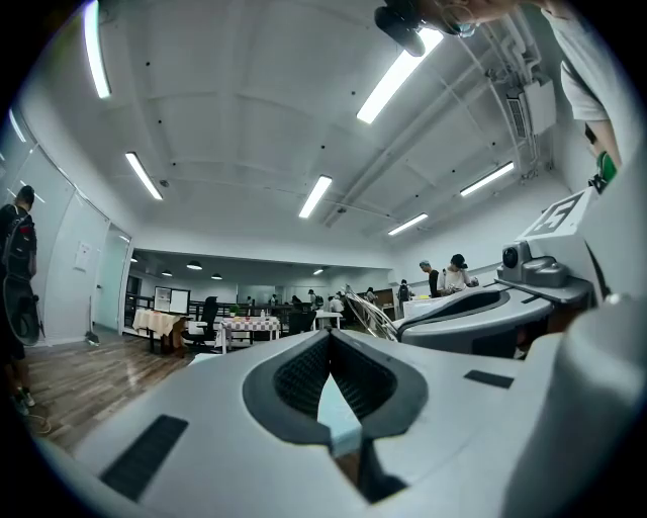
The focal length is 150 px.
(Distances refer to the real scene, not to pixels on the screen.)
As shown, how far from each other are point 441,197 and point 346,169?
2608mm

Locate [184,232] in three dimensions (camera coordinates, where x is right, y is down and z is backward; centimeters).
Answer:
(-345.0, -61.2, -293.4)

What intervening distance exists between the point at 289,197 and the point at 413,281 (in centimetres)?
469.4

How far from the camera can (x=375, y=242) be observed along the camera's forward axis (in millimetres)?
5448

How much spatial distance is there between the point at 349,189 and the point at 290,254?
2220 mm

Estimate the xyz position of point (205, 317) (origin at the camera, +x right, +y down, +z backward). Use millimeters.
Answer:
(-2277, 1147, -2362)

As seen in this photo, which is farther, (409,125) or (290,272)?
(290,272)

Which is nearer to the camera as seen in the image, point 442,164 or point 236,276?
point 442,164

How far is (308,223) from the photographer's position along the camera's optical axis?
4501 mm

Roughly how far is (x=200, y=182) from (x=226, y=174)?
762mm

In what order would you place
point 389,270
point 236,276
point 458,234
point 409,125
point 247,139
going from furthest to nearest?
point 389,270
point 236,276
point 458,234
point 247,139
point 409,125

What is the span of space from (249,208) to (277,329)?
3179 mm

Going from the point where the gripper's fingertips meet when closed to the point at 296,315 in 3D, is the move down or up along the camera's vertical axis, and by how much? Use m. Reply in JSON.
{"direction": "down", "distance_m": 0.924}

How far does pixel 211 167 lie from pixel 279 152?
153.1 cm

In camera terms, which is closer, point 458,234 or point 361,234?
point 458,234

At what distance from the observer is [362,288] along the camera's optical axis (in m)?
5.698

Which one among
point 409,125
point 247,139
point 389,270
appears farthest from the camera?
point 389,270

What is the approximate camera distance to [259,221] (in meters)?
3.869

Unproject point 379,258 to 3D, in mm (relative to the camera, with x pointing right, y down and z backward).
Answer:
(1956, 50, -5317)

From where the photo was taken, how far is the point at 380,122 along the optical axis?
6.040ft

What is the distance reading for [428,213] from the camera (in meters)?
3.959

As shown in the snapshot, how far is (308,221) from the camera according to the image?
4518mm

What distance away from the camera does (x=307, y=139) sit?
7.227 ft

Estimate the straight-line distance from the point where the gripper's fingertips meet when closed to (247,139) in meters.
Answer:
3.174

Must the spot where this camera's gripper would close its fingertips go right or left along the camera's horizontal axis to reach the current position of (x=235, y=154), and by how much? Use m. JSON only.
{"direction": "left", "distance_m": 1.714}

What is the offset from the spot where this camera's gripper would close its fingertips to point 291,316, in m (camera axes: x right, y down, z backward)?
(-0.571, 0.937, -2.318)

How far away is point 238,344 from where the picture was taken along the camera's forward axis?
9.393 ft
